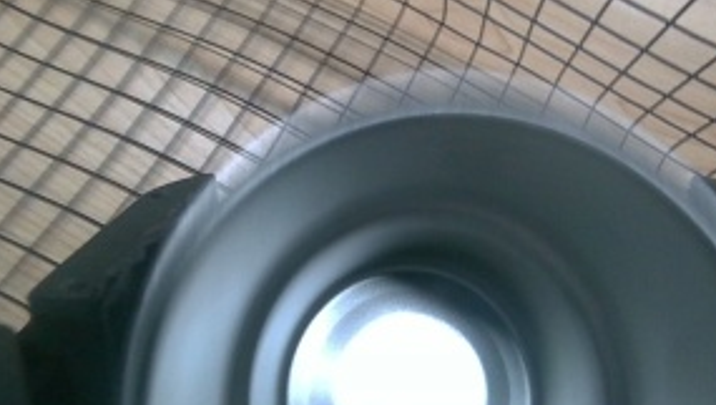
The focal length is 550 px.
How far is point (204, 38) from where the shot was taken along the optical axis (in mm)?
176

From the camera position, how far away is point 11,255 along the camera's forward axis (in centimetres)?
15.9

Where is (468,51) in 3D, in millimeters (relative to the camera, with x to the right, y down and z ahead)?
(36, -49, 172)

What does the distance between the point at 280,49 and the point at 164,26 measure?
3.9 centimetres

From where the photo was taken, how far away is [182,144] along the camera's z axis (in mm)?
166

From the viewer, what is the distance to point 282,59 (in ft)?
0.57

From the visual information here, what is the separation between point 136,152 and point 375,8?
8.7cm

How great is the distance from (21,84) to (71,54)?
17 millimetres

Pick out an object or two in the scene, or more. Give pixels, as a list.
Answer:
- shiny metal cup [461,295]

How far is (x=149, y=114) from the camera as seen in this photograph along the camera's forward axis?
16.9 cm

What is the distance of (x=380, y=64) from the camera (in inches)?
6.73

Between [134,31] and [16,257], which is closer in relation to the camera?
[16,257]

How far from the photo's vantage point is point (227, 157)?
16.3 cm

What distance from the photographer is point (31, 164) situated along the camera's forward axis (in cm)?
16.6

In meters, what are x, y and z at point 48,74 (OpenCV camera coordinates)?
(-0.096, -0.040, 0.175)

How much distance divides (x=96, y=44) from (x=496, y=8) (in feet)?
0.43
